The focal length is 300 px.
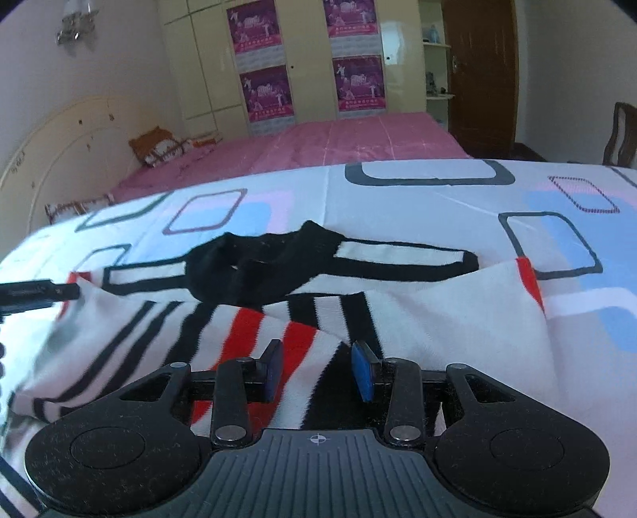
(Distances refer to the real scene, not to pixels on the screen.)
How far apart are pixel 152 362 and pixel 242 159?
1471 millimetres

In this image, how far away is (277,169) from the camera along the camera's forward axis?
1.097 meters

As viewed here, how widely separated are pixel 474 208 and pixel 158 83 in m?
2.431

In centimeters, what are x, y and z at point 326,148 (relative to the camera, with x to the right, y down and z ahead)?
(3.3, -55.3, 122.4)

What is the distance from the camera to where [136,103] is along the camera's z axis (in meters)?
1.488

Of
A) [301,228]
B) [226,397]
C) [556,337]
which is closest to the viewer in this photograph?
[226,397]

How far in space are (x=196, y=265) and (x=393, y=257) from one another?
0.620 feet

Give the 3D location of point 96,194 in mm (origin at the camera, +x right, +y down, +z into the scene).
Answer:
(-1205, -437, 1234)

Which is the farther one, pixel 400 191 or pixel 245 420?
pixel 400 191

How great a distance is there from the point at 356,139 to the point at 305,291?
124.1 cm

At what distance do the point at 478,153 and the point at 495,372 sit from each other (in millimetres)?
2878

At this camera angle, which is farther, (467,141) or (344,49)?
(467,141)

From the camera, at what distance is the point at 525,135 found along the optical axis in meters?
2.365

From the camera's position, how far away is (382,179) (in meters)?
0.383

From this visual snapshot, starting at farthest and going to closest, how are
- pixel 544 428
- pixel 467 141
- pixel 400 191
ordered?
pixel 467 141 > pixel 400 191 > pixel 544 428

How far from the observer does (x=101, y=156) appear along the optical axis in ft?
4.090

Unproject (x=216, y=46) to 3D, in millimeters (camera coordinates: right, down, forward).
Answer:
(-814, -1809, 1732)

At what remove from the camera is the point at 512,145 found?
2.471m

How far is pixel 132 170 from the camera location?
1525mm

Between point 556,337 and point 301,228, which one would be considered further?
point 301,228

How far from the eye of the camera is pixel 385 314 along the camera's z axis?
20.1cm

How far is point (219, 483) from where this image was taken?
0.041m

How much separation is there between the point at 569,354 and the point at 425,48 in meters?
2.793
